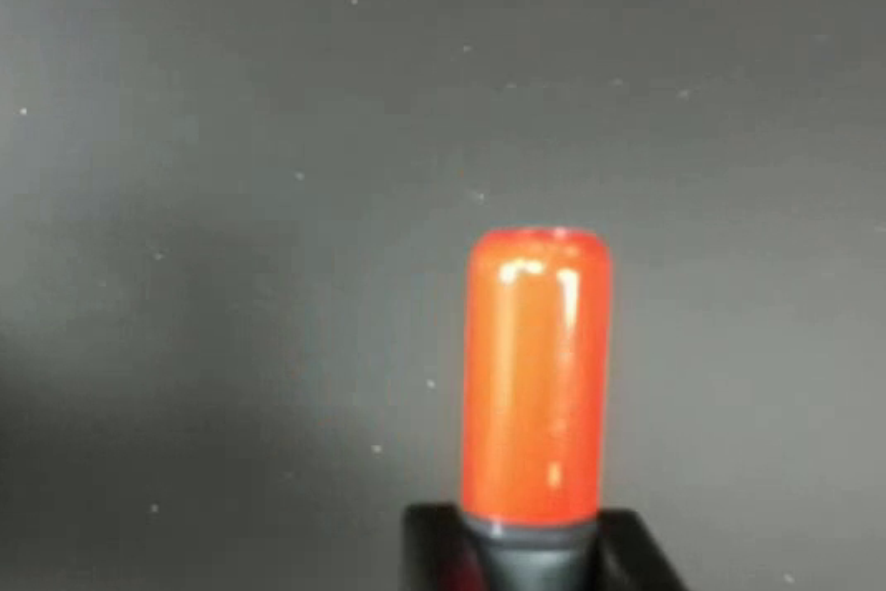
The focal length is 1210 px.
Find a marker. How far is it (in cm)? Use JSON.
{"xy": [537, 265], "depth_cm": 15.5}
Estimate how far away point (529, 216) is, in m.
0.258
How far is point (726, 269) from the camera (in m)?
0.264
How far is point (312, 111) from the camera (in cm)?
25.0
